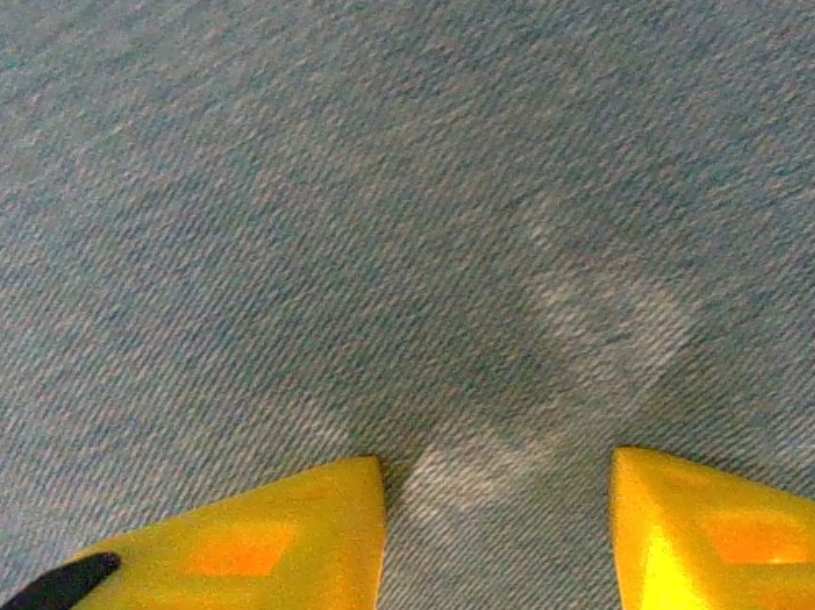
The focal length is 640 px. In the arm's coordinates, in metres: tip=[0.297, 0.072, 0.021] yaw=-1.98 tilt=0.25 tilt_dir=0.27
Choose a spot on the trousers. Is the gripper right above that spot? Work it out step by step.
Trousers: pixel (489, 94)
Spot straight below the gripper: (498, 483)
Gap right in the image ≈ -0.001 m
Gap up in the image ≈ 0.055 m
Image right, in the arm's axes = (cos(yaw), sin(yaw)) = (cos(-1.98), sin(-1.98)) = (-0.398, -0.917)
Image up, in the arm's axes = (-sin(yaw), cos(yaw)) = (0.917, -0.398)
Move = gap right × image right + gap up × image up = -0.001 × (-0.398, -0.917) + 0.055 × (0.917, -0.398) = (0.051, -0.021) m
New position = tip + move = (0.297, 0.072) + (0.051, -0.021) = (0.348, 0.051) m
Length of the move = √(0.051² + (-0.021)²) = 0.055 m
Lined up (within 0.02 m)? 0.055 ≥ 0.02, so no
